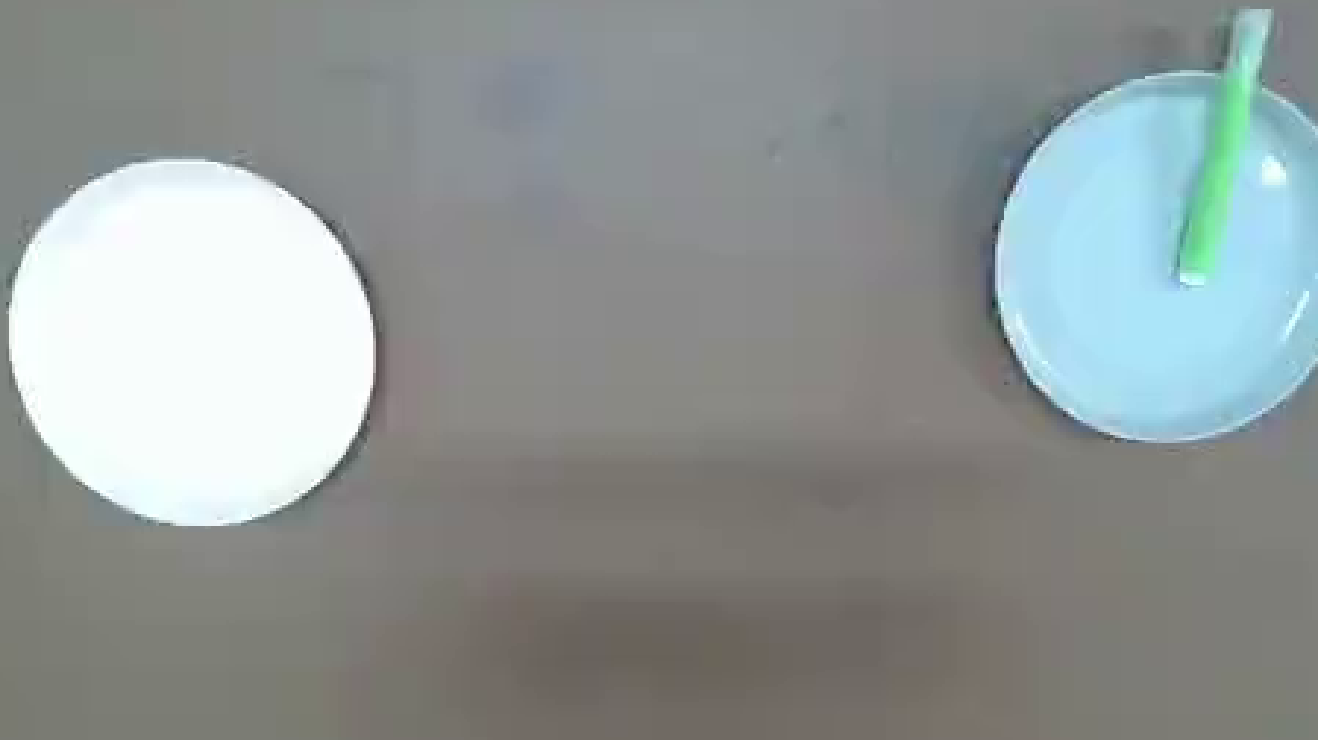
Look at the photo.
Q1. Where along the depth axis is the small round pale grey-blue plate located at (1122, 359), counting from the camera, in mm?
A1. Approx. 586 millimeters

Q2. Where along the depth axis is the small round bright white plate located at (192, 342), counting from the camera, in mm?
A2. Approx. 584 millimeters

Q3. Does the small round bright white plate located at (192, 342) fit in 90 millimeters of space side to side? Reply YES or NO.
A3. NO

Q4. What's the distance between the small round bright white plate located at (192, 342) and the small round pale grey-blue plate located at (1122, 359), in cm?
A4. Approx. 48.0 centimeters

